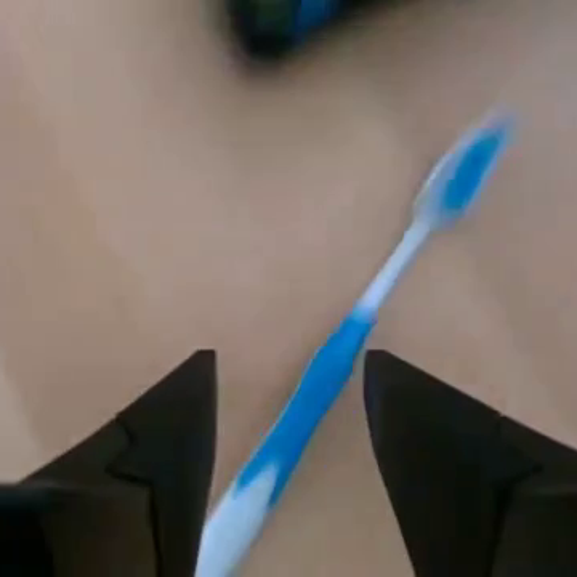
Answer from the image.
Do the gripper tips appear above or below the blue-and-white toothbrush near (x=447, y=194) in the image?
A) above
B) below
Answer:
B) below
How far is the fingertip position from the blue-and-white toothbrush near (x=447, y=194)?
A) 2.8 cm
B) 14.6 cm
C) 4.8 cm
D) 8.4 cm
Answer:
D) 8.4 cm
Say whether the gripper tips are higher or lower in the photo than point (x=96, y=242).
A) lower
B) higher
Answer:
A) lower
